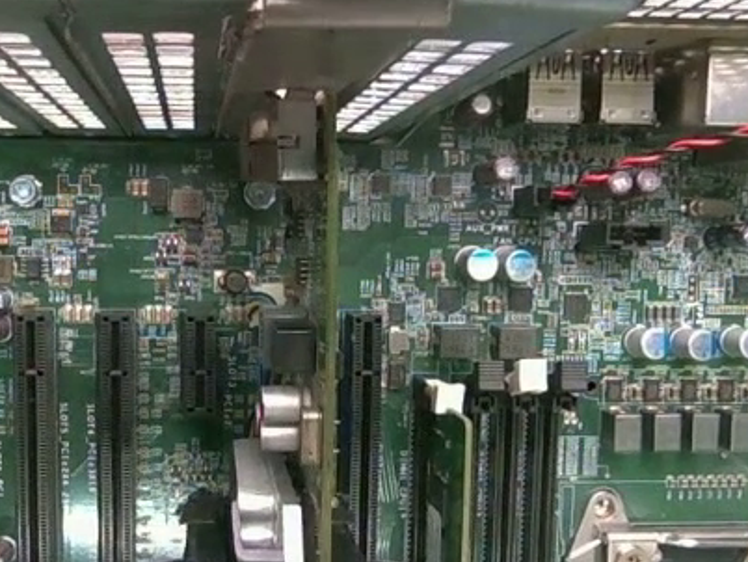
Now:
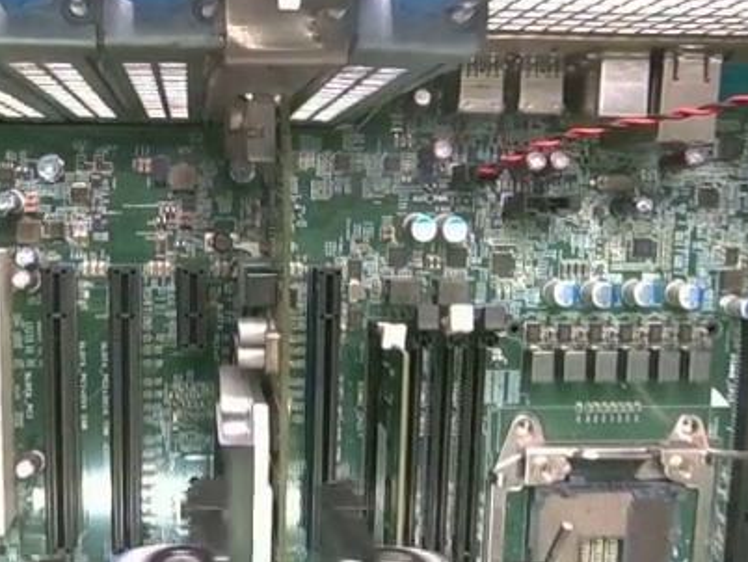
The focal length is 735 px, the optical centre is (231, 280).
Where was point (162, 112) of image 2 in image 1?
[162, 122]
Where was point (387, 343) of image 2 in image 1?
[441, 407]
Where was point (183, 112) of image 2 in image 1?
[188, 121]
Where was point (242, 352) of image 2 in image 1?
[267, 430]
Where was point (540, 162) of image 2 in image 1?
[625, 183]
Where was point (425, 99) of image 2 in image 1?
[484, 107]
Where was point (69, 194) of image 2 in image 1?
[48, 223]
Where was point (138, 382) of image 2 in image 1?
[132, 453]
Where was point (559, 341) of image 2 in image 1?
[644, 401]
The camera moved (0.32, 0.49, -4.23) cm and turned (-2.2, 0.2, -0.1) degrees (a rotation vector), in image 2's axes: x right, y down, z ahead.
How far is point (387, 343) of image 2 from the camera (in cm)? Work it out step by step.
Match in image 1: (441, 407)
Lens distortion: small
With the camera's turn undone = (441, 407) rotated by (2.2, -0.2, 0.1) degrees = (437, 378)
Disparity in x = 437 - 387 = 50 px
Pixels from centre = 437 - 231 = 206 px
Depth = (focal length × move right - pixels from centre × move ahead) / disparity = (735 × 0.32 - 206 × (-4.23)) / 50 = (235.2 - (-871.38)) / 50 = 1106.58 / 50 = 22.1 cm
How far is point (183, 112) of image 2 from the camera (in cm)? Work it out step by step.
Match in image 1: (188, 121)
Lens distortion: small
With the camera's turn undone = (188, 121) rotated by (2.2, -0.2, 0.1) degrees = (185, 91)
Disparity in y = 91 - 112 = -21 px
Pixels from centre = 91 - 280 = -189 px
Depth = (focal length × move down - pixels from centre × move ahead) / disparity = (735 × 0.49 - (-189) × (-4.23)) / (-21) = (360.15 - 799.47) / (-21) = -439.32 / (-21) = 20.9 cm
